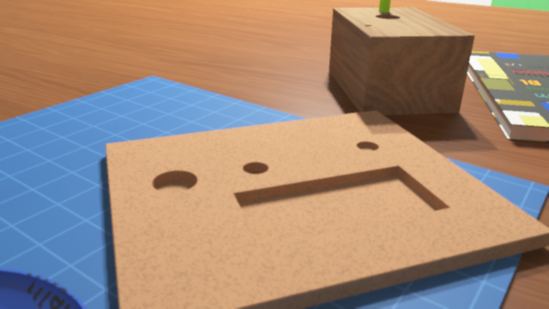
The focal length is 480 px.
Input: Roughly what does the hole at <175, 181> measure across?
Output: 26 mm
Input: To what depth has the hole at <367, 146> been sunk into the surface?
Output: 4 mm
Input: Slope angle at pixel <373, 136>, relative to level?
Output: 0 deg
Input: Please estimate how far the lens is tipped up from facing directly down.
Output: 63 deg
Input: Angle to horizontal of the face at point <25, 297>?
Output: 29 deg
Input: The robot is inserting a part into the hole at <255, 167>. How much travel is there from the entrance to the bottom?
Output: 7 mm
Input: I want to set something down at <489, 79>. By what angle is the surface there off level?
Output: 0 deg
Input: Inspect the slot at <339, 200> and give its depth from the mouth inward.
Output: 6 mm
